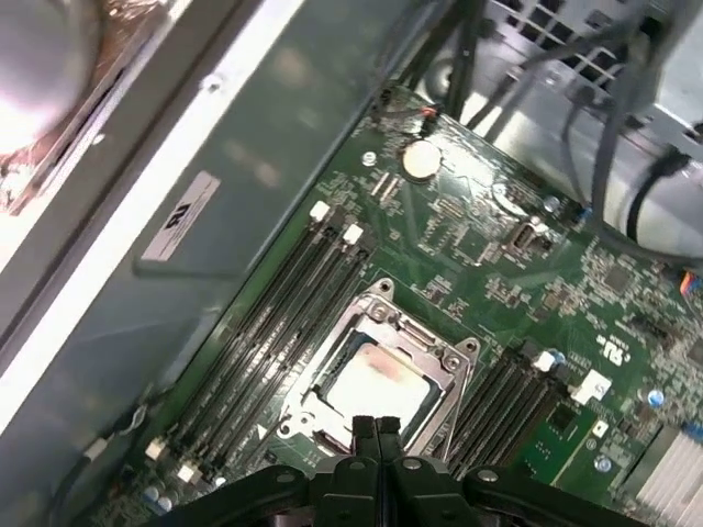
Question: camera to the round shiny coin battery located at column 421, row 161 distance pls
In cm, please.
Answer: Roughly 23.0 cm from the viewpoint.

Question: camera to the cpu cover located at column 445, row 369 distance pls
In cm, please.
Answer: Roughly 22.7 cm from the viewpoint.

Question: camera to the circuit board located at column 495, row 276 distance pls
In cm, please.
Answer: Roughly 23.3 cm from the viewpoint.

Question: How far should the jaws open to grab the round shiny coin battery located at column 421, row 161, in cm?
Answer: Roughly 2.1 cm.

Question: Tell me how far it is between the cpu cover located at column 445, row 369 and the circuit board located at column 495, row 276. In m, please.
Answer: It's about 0.057 m.

